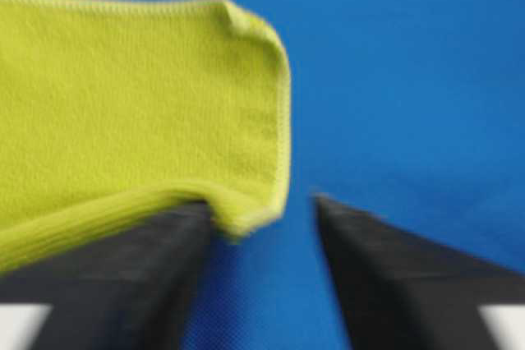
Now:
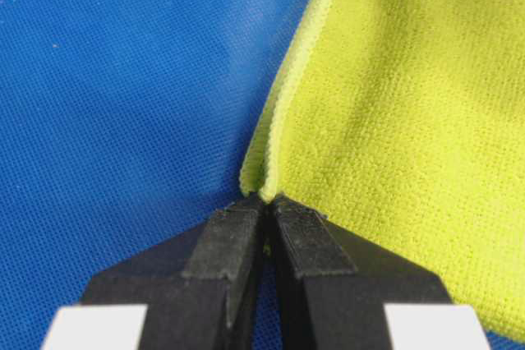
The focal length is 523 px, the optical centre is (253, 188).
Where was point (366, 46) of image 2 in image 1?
out of view
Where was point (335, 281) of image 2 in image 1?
on the gripper
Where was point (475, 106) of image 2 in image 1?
out of view
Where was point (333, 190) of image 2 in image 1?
out of view
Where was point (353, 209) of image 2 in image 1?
out of view
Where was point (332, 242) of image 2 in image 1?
on the gripper
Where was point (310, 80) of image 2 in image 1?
out of view
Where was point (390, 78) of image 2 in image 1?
out of view
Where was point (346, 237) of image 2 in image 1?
on the gripper
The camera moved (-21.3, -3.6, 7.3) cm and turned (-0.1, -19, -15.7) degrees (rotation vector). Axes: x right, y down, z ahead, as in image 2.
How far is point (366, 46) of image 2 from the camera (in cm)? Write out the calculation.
Same point in image 1: out of view, so can't triangulate
Depth ≈ 17.7 cm
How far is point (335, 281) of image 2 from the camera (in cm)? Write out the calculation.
Same point in image 1: it moves with the camera, so can't triangulate
Depth ≈ 8.0 cm
